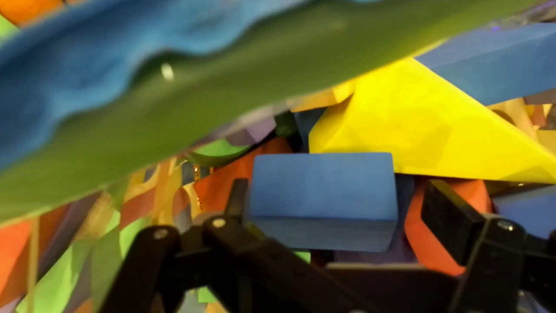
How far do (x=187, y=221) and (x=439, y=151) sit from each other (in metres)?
0.179

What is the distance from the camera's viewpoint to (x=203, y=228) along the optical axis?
111mm

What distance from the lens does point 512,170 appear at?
183 millimetres

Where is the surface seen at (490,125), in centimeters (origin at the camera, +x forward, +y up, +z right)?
(17.1, 1.7, 11.3)

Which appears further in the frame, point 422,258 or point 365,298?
point 422,258

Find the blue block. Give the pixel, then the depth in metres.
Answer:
(323, 187), 0.167 metres

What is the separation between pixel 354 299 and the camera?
0.236 ft

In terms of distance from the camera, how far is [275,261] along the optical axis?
0.087m

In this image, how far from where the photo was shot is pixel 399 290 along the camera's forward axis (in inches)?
3.37

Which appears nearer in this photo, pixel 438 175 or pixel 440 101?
pixel 440 101

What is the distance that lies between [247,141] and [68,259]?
20.1cm

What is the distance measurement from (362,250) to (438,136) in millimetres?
84

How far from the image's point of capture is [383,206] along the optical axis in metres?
0.158

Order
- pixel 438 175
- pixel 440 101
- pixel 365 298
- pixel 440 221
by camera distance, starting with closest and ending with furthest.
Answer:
pixel 365 298
pixel 440 221
pixel 440 101
pixel 438 175

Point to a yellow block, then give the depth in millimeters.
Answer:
(434,130), 175 millimeters

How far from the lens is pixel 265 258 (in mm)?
88

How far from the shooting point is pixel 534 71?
18.8 cm

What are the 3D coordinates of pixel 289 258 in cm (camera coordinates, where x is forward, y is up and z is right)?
(8.8, -2.8, 0.3)

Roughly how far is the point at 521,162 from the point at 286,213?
13.7 centimetres
